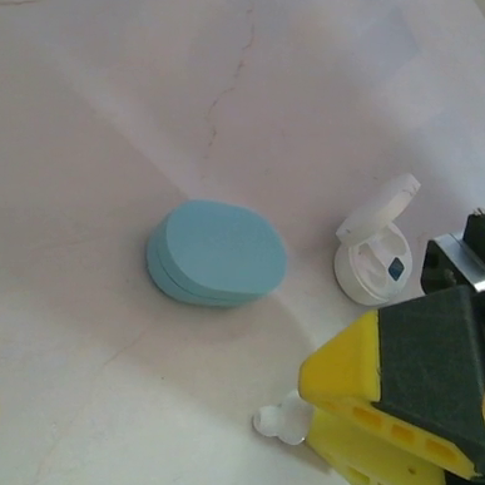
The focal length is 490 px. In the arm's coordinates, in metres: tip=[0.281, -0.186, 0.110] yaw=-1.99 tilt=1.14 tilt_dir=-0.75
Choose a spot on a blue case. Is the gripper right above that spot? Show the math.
Blue case: pixel (214, 253)
Going straight down, the gripper lands at: (71, 449)
Error right in the image ≈ 0.036 m
Error up in the image ≈ 0.070 m
Image right, in the arm's axes = (cos(yaw), sin(yaw)) = (cos(-1.99), sin(-1.99)) = (-0.407, -0.913)
Image up, in the arm's axes = (-sin(yaw), cos(yaw)) = (0.913, -0.407)
Move = error right × image right + error up × image up = 0.036 × (-0.407, -0.913) + 0.070 × (0.913, -0.407) = (0.049, -0.061) m
New position = tip + move = (0.281, -0.186) + (0.049, -0.061) = (0.330, -0.247) m
Length of the move = √(0.049² + (-0.061)²) = 0.078 m
Lined up (within 0.02 m)? 0.078 ≥ 0.02, so no
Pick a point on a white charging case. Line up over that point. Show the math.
White charging case: pixel (376, 257)
Going straight down, the gripper lands at: (71, 449)
Error right in the image ≈ 0.143 m
Error up in the image ≈ 0.102 m
Image right, in the arm's axes = (cos(yaw), sin(yaw)) = (cos(-1.99), sin(-1.99)) = (-0.407, -0.913)
Image up, in the arm's axes = (-sin(yaw), cos(yaw)) = (0.913, -0.407)
Move = error right × image right + error up × image up = 0.143 × (-0.407, -0.913) + 0.102 × (0.913, -0.407) = (0.035, -0.172) m
New position = tip + move = (0.281, -0.186) + (0.035, -0.172) = (0.316, -0.358) m
Length of the move = √(0.035² + (-0.172)²) = 0.176 m
Lined up before moving (within 0.02 m)? 0.176 ≥ 0.02, so no
